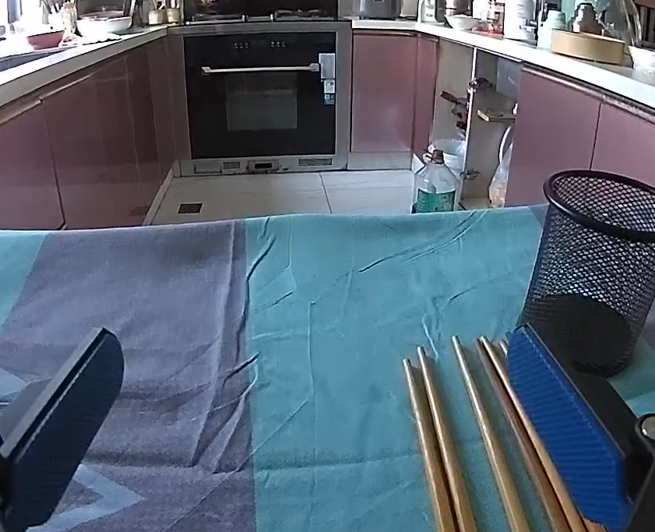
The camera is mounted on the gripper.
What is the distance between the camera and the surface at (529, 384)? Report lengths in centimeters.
Estimated at 9.9 centimeters.
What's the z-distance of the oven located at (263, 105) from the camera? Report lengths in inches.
Depth: 90.2 inches.
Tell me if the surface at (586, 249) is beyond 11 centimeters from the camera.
Yes
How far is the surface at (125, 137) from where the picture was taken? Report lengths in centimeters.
Estimated at 155.6 centimeters.
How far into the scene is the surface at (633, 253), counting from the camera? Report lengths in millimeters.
It's roughly 191 millimeters from the lens.
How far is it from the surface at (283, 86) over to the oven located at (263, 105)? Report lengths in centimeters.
The distance is about 14.0 centimeters.
